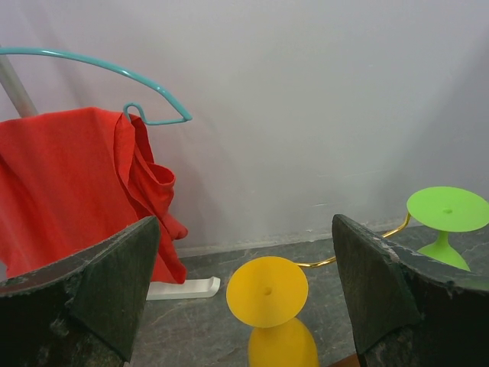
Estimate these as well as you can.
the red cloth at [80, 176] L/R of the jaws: Left
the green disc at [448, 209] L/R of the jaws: Right
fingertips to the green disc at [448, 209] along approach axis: 3.6 inches
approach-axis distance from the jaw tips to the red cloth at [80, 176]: 6.9 inches
